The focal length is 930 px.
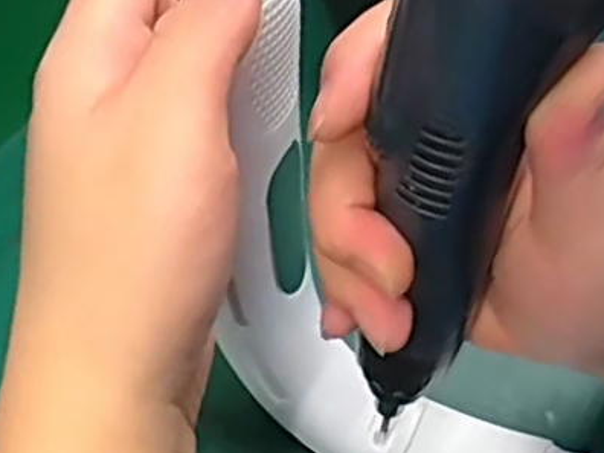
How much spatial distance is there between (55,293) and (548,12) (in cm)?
11.9

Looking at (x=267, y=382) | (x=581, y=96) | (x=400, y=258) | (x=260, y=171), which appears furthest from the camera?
(x=267, y=382)

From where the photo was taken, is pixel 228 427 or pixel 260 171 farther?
pixel 228 427

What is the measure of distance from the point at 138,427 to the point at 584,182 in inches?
4.33

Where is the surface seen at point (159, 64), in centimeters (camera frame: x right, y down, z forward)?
(-3.1, -3.6, 20.6)

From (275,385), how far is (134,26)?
0.147 metres

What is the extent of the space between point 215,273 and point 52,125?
5.0 cm

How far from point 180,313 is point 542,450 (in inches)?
7.52

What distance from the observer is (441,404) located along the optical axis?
0.358 meters

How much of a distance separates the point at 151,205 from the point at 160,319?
0.081 feet

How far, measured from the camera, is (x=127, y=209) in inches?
7.78

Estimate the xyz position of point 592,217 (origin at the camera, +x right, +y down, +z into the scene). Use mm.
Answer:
(64, -2, 202)

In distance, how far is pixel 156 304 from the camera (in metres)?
0.199

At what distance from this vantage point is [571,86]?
181 mm

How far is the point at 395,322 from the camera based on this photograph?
9.37 inches

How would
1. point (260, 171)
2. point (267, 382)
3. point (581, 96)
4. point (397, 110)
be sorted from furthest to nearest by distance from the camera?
point (267, 382) → point (260, 171) → point (397, 110) → point (581, 96)

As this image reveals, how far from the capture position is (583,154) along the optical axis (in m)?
0.189

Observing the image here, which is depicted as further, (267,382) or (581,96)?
(267,382)

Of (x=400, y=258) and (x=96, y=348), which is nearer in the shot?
(x=96, y=348)

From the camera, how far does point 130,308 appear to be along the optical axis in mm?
200

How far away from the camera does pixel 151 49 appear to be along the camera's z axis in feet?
0.686

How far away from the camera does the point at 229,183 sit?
20.3 cm

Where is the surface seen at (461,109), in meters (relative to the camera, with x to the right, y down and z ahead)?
(0.033, -0.024, 0.190)
